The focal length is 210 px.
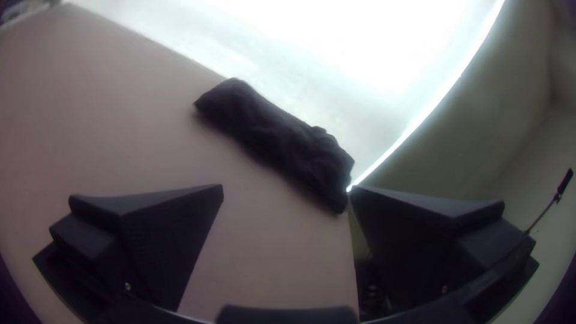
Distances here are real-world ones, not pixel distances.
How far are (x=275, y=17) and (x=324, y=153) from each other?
42.4 centimetres

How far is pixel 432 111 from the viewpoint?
65.6 cm

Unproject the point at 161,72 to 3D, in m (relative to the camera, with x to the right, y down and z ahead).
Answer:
(-0.281, -0.144, 0.376)

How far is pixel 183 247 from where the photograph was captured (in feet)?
0.21

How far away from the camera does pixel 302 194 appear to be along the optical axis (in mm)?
357

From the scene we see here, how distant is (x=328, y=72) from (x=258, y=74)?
22.3cm

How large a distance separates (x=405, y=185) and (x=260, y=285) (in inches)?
34.94

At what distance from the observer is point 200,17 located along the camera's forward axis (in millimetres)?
531

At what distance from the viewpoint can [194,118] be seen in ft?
1.11

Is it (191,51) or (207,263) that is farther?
(191,51)

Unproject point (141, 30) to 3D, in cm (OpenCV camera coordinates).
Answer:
(-54.1, -39.5, 53.5)

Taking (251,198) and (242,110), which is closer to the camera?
(251,198)

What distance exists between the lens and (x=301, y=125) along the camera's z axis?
461 millimetres

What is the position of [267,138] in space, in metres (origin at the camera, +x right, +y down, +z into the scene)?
(-0.036, 0.002, 0.358)

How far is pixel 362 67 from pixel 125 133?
642mm

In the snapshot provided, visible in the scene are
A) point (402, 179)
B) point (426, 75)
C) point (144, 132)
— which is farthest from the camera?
point (402, 179)

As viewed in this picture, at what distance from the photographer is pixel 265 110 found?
1.320ft

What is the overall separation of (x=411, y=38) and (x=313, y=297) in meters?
0.73

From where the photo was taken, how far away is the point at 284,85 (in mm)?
653

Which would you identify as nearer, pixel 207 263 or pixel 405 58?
pixel 207 263

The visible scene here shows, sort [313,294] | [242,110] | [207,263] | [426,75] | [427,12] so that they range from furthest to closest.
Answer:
[426,75] > [427,12] > [242,110] > [313,294] > [207,263]

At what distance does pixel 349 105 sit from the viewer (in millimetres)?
675

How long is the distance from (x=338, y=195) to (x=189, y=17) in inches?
26.22
